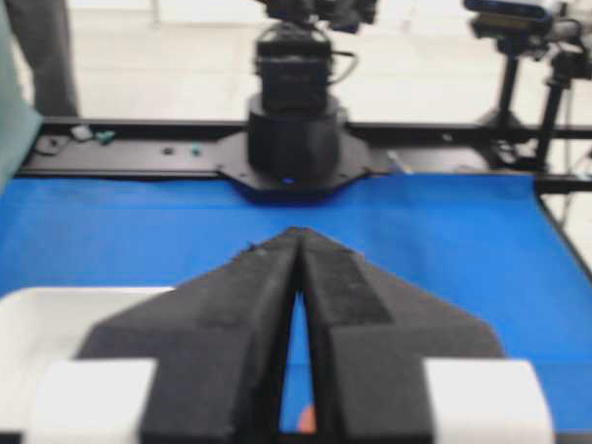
Camera distance of point <203, 222>? Give it in metres. No need to be exact. It's roughly 0.71 meters from the lens.
Depth reading at point <267, 205>? Give it in metres. No need to be exact. 0.75 meters from the camera.
Kindly provide the distance between point <267, 205> and point <203, 222>. Give it in metres. No need to be exact. About 0.08 meters.
